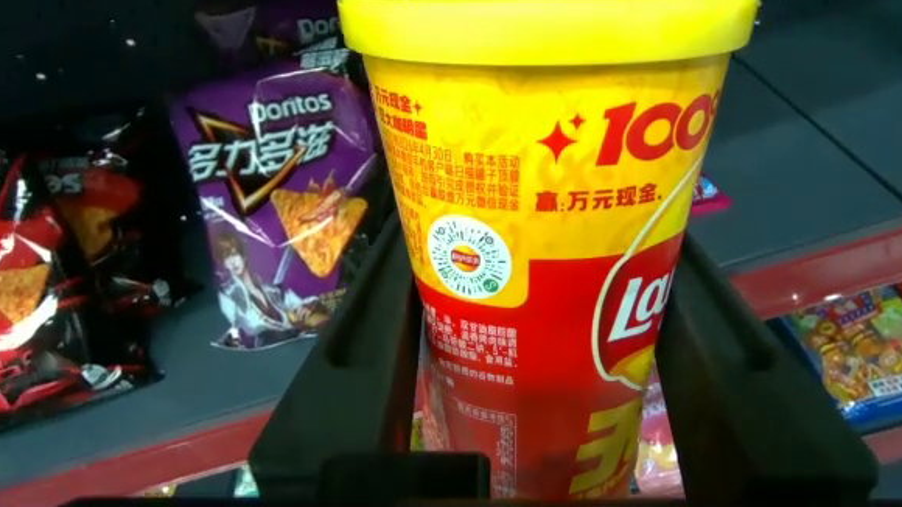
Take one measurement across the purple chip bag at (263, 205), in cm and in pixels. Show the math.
Physical span ≈ 12.6 cm
Opposite edges: (204, 217), (360, 188)
Span in pixels = √((360 - 204)² + (217 - 188)²) = 159 px
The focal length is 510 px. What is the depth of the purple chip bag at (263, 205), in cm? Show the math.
Depth = focal length · physical span / span in pixels = 510 · 12.6 / 159 = 40.4 cm
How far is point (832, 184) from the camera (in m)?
0.383
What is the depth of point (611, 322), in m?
0.082
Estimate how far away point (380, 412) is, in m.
0.069
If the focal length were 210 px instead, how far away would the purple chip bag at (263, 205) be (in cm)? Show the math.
Depth = focal length · physical span / span in pixels = 210 · 12.6 / 159 = 16.6 cm
